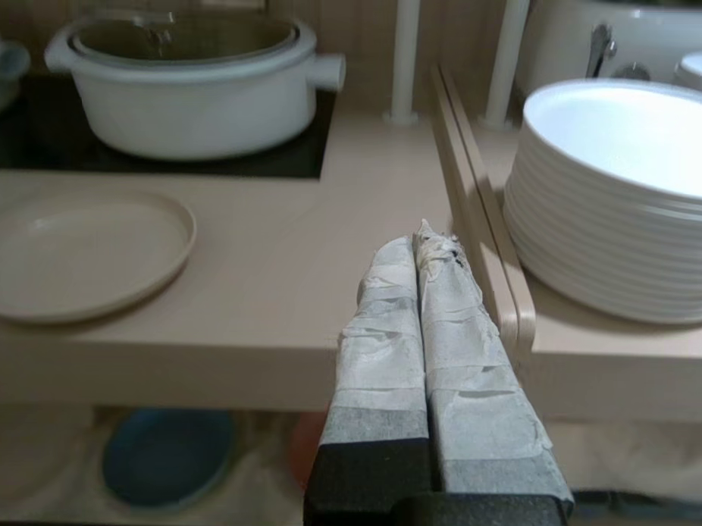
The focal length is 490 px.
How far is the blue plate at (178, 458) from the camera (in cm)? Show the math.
True span ≈ 19.4 cm
Edge pixels: (103, 458), (227, 458)
Span in the image = 227 - 103 = 124 px
Distance = focal length * true span / span in the image = 490 * 19.4 / 124 = 76.7 cm
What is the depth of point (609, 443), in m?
0.64
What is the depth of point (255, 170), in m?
0.59
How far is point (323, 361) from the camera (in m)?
0.39
